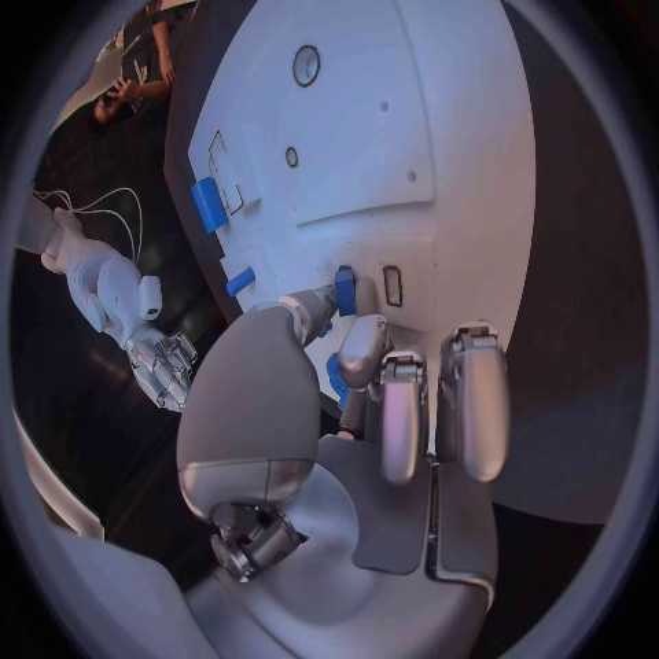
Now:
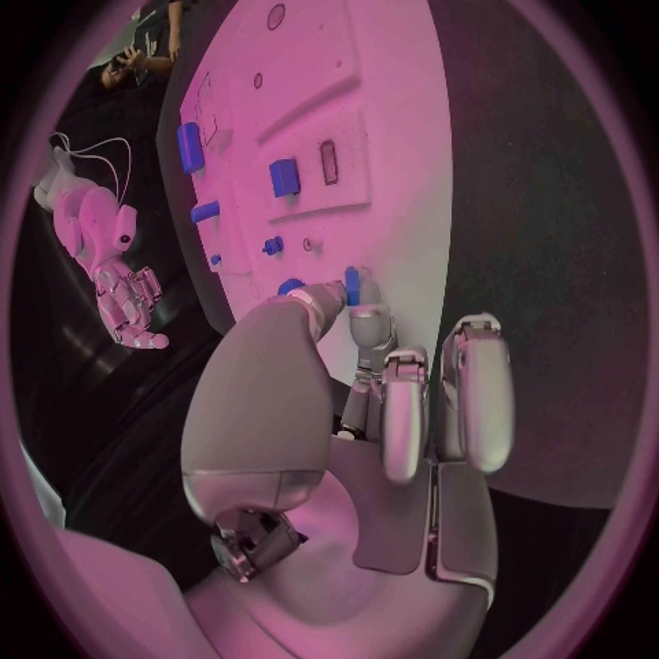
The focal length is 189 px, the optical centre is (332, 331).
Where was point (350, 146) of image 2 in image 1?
[419, 278]
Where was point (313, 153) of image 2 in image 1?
[375, 271]
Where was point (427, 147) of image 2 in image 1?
[496, 295]
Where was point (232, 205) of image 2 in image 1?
[269, 273]
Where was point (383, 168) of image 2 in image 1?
[449, 302]
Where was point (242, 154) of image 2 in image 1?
[276, 229]
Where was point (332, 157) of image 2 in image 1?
[397, 282]
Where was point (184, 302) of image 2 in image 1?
[210, 319]
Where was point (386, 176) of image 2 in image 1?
[451, 310]
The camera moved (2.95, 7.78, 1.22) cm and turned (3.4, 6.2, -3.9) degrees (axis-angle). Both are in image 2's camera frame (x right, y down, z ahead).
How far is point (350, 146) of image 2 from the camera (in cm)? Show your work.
Same point in image 1: (419, 278)
Lens distortion: too large to triangulate
Depth by eye ≈ 9.7 cm
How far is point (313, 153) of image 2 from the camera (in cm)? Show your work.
Same point in image 1: (375, 271)
Lens distortion: too large to triangulate
Depth by eye ≈ 11.0 cm
